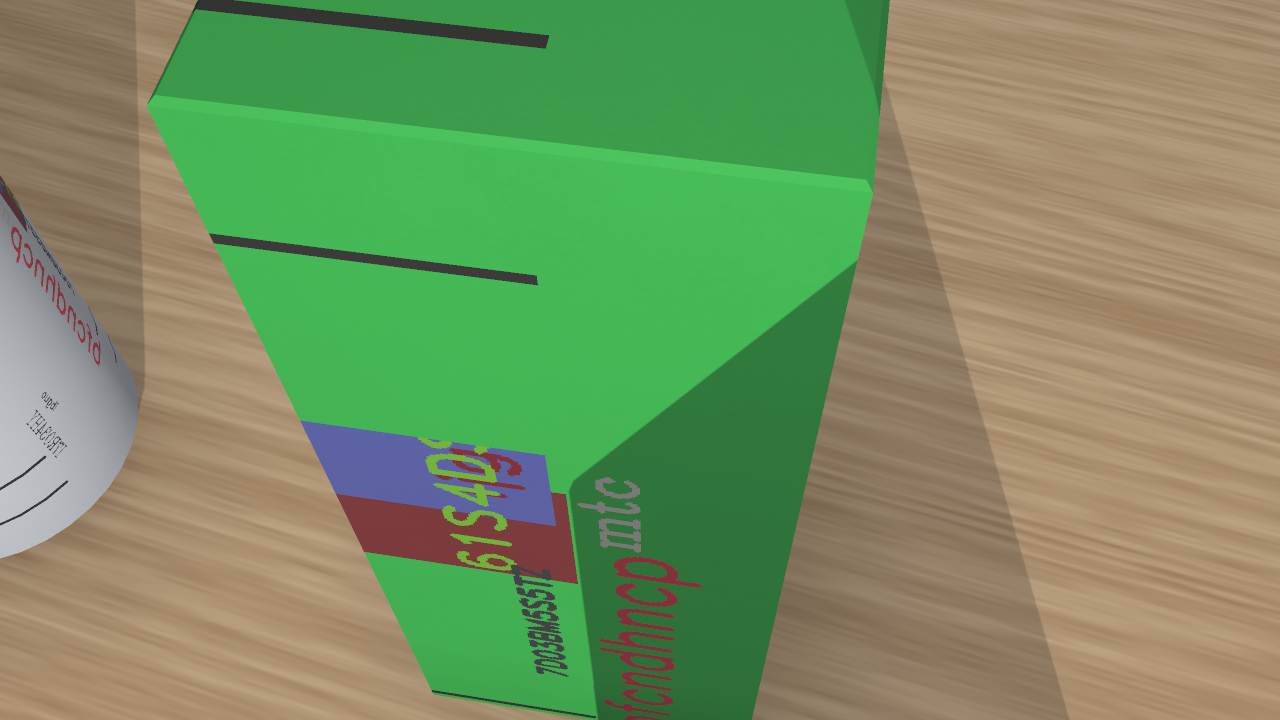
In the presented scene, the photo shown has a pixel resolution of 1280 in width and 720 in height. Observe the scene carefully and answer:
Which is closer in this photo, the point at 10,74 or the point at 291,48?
the point at 291,48

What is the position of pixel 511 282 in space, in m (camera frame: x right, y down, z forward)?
(-0.014, -0.009, 0.142)

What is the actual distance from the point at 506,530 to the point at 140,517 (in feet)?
0.50

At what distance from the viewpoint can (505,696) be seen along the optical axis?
281mm

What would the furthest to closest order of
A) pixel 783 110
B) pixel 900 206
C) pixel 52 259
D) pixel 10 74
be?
pixel 10 74, pixel 900 206, pixel 52 259, pixel 783 110

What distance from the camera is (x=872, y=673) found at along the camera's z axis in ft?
0.96

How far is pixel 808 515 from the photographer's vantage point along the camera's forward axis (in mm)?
313

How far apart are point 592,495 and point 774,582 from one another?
0.04m

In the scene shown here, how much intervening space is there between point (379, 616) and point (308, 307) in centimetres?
16.3

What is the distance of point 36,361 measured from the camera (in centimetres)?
27.1

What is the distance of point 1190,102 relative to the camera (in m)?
0.38

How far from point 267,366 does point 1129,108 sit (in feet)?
0.85

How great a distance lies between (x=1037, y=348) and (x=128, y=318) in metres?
0.24

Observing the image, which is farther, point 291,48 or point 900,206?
point 900,206

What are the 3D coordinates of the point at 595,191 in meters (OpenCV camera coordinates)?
(-0.004, -0.016, 0.126)

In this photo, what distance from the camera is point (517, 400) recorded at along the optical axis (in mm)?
165

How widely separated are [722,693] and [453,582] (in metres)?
0.06

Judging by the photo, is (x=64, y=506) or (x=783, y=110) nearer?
(x=783, y=110)

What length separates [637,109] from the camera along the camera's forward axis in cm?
12.4

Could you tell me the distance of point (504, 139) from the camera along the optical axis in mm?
122

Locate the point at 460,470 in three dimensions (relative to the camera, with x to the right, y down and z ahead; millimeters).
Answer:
(-26, 16, 185)

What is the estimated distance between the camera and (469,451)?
0.589 ft

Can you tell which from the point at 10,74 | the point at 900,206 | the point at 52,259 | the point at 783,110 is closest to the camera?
the point at 783,110
